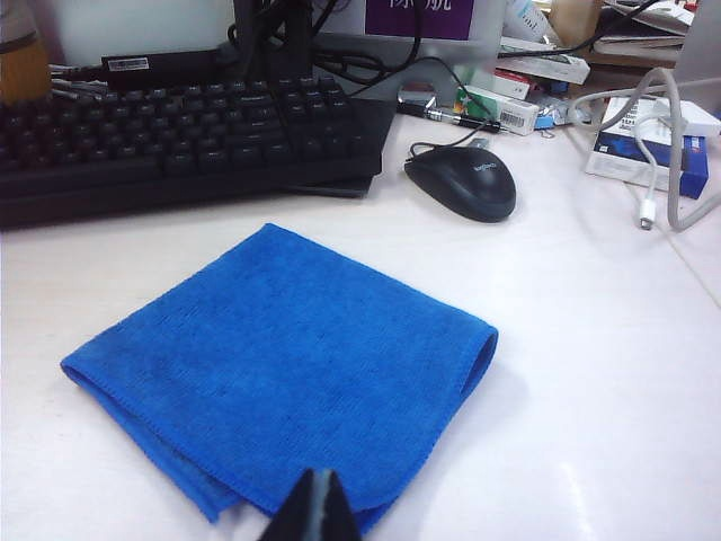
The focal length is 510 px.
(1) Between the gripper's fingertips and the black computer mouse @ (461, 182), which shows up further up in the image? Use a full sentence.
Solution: The black computer mouse @ (461, 182) is further up in the image.
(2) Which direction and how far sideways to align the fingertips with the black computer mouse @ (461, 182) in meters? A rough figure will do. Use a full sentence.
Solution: In the left-right direction, the black computer mouse @ (461, 182) is displaced from the claw by 0.08 m right.
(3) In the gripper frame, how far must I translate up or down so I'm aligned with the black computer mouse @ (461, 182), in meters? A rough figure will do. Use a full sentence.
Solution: The gripper's vertical error to the black computer mouse @ (461, 182), expressed in its own frame, is 0.05 m down.
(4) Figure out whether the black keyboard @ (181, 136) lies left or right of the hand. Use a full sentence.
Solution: Compared with the jaws, the black keyboard @ (181, 136) is off to the left.
